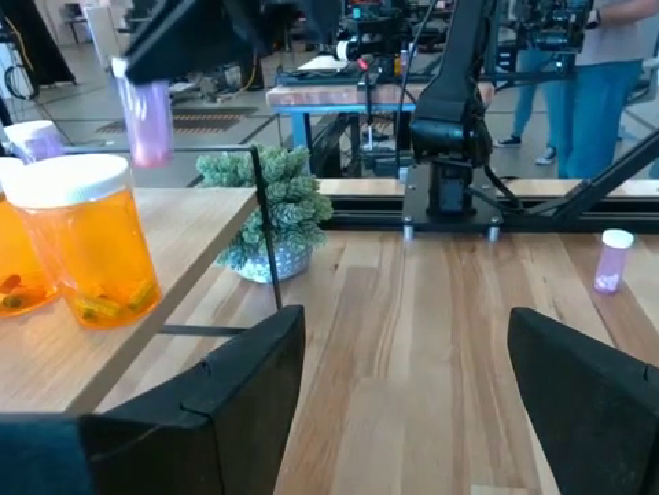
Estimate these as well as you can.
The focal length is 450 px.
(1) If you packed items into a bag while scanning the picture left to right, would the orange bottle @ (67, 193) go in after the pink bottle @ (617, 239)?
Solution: no
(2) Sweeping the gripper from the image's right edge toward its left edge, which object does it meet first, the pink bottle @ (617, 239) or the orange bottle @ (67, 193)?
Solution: the pink bottle
